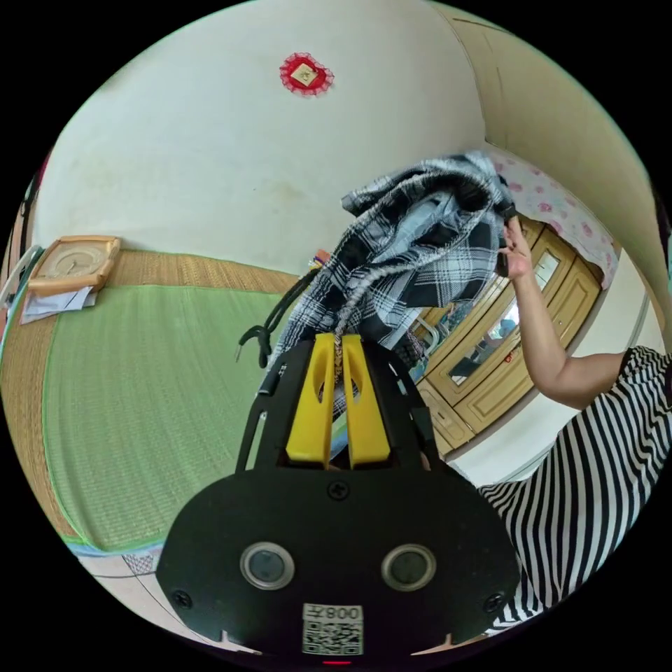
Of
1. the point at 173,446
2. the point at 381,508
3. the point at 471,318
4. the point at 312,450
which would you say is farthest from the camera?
the point at 471,318

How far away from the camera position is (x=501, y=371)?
115.4 cm

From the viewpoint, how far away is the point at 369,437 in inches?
2.63

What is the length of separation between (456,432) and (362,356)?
5.616ft

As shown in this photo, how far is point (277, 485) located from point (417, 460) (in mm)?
47

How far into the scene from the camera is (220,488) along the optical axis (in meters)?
0.044

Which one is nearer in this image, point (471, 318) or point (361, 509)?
point (361, 509)

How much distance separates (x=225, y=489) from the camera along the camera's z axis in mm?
44

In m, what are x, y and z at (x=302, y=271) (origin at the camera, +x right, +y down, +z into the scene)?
(-0.200, -0.406, 1.081)

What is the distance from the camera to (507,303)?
1148 millimetres

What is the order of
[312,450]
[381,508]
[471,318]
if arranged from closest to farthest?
[381,508]
[312,450]
[471,318]

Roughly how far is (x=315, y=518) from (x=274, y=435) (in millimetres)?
34

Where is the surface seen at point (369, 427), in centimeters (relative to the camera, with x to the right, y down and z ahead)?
(1.2, 3.2, 7.0)

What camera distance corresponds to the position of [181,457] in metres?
0.223

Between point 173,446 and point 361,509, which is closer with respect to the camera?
point 361,509

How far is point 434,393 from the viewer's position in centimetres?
138.4

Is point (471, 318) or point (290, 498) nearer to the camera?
point (290, 498)

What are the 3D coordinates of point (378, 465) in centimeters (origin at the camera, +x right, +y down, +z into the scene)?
(1.4, 4.4, 6.1)

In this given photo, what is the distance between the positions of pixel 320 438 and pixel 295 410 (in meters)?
0.016

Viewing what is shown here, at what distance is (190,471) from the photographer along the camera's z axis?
216mm

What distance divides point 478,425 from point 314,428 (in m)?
1.745

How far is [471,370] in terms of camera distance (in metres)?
1.271
